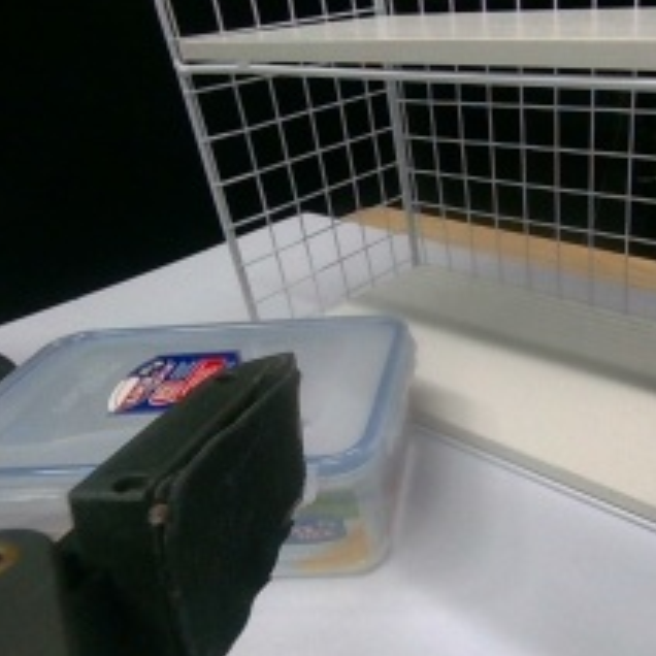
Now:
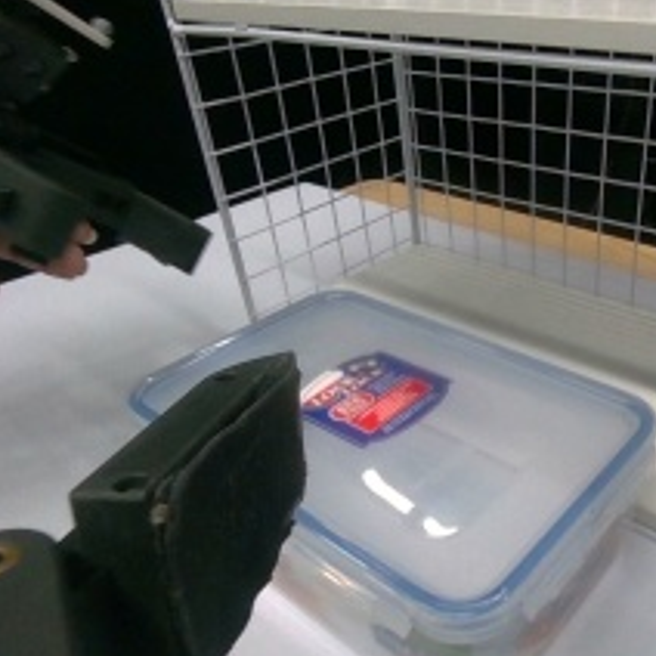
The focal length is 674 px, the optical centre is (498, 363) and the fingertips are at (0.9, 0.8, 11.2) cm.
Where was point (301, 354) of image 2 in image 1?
[300, 358]
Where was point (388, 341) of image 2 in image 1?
[387, 354]
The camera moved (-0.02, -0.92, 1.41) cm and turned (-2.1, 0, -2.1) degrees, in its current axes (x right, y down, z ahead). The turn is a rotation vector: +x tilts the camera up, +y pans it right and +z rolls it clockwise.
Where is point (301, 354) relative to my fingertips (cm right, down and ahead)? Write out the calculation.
Match in image 1: (300, 358)
Lens distortion: small, but the parallax is too slight for a reliable depth
Depth by eye ≈ 29.9 cm
Right of the camera = (x − centre x) × depth / focal length = (301 − 498) × 29.9 / 674 = -8.7 cm
Down from the camera = (y − centre y) × depth / focal length = (354 − 363) × 29.9 / 674 = -0.4 cm
Offset = (right, down, depth) − fingertips = (-8.7, -0.4, 29.9) − (0.9, 0.8, 11.2) = (-9.6, -1.2, 18.7) cm
Between the fingers? no
